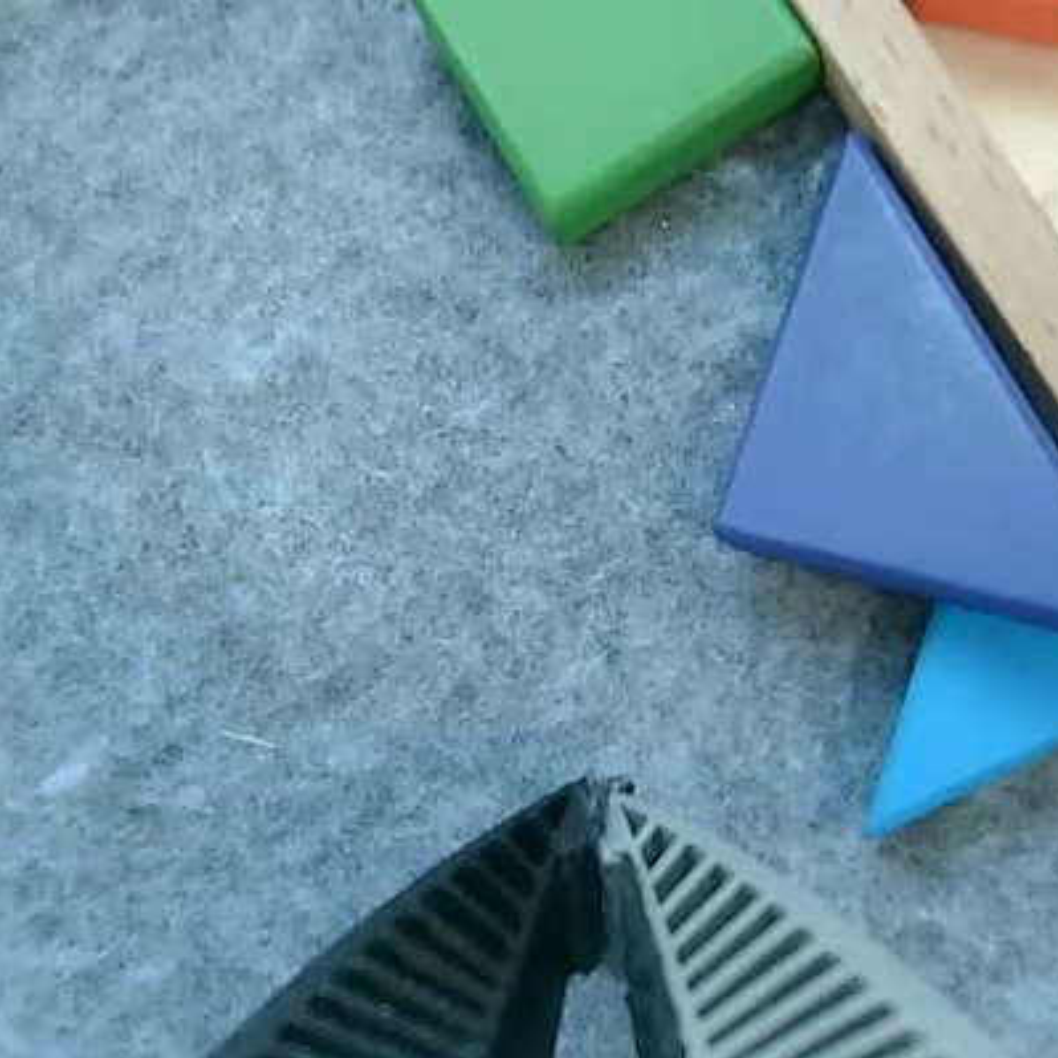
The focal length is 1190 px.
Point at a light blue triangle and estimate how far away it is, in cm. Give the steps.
Location: (990, 701)
Edges: (942, 604), (1021, 761)
Size in the image = √((1021 - 942)² + (761 - 604)²) = 176 px
Actual size ≈ 1.8 cm
Depth = focal length · actual size / size in the image = 1190 · 1.8 / 176 = 12.2 cm
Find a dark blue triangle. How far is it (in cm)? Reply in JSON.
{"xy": [910, 438], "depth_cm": 12.1}
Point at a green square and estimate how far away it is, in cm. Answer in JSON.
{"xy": [621, 80], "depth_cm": 13.4}
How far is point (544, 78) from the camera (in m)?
0.135
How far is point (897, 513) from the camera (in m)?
0.120
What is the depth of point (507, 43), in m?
0.136
